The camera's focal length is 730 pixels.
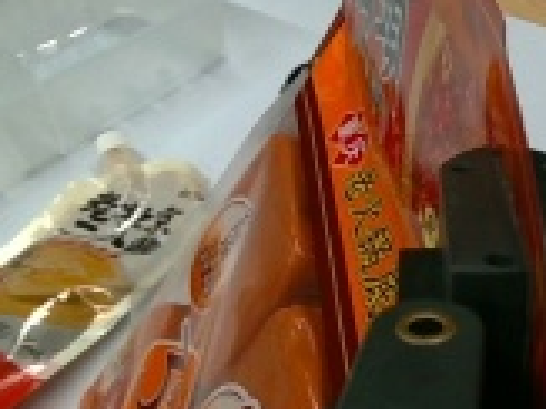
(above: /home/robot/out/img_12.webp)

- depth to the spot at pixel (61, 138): 46 centimeters.
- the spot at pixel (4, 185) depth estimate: 45 centimeters.
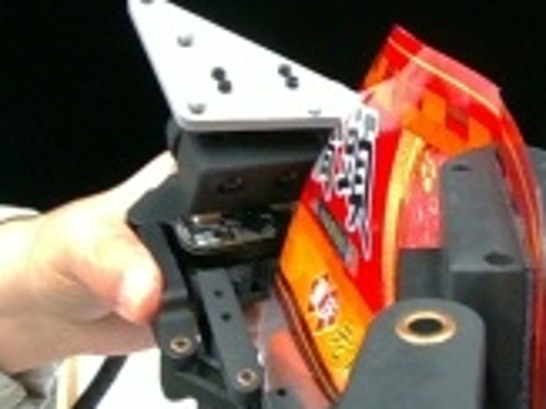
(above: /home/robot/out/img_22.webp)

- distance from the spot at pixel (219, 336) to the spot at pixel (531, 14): 130 centimeters.
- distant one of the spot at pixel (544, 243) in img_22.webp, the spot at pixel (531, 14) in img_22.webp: The spot at pixel (531, 14) in img_22.webp.
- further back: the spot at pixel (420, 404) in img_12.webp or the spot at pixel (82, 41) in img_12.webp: The spot at pixel (82, 41) in img_12.webp.
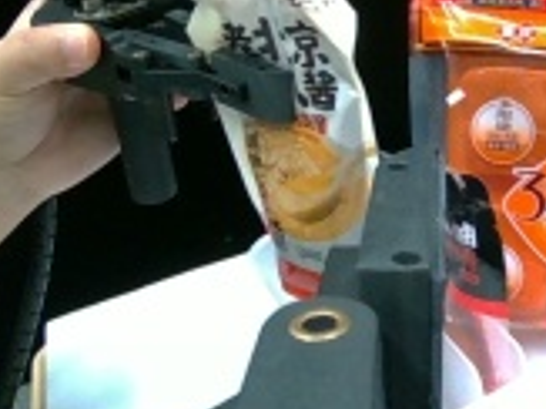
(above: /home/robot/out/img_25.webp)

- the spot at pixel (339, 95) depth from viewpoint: 27 centimeters.
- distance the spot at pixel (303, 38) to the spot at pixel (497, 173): 17 centimeters.
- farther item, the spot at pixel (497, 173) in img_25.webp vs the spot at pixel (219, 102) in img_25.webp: The spot at pixel (497, 173) in img_25.webp.
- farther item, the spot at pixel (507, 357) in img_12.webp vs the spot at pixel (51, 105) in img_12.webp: The spot at pixel (51, 105) in img_12.webp.
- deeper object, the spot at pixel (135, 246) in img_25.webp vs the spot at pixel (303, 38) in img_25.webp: The spot at pixel (135, 246) in img_25.webp.
